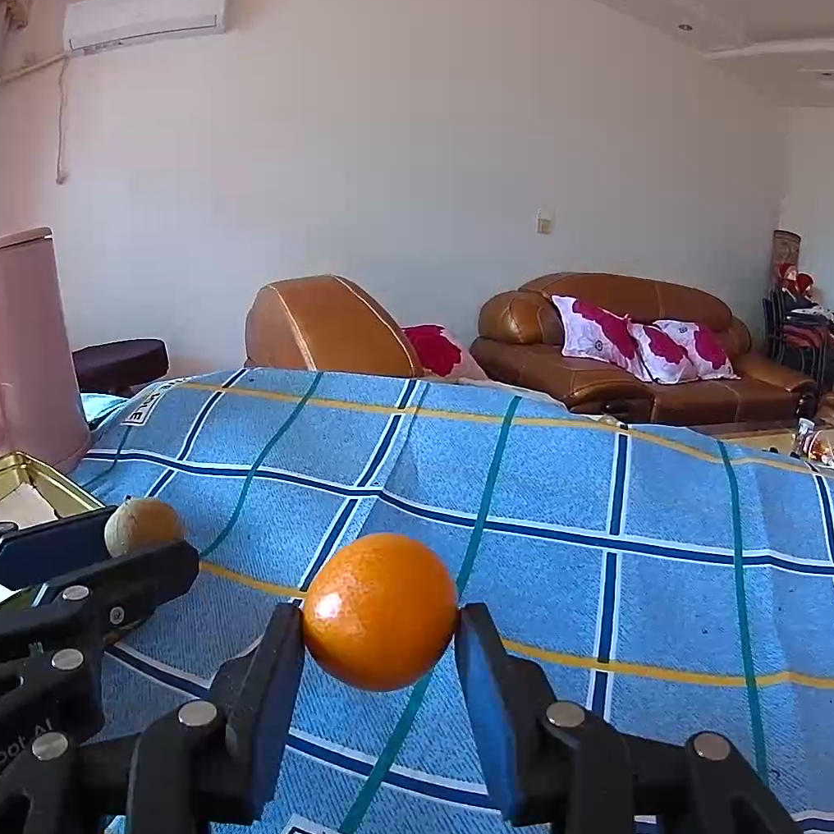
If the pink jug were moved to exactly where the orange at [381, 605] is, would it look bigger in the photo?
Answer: Yes.
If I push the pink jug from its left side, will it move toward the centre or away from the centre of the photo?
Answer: Toward the centre.
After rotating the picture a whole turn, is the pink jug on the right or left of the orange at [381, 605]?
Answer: Left.
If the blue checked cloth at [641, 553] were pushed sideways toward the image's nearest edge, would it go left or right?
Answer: Right.
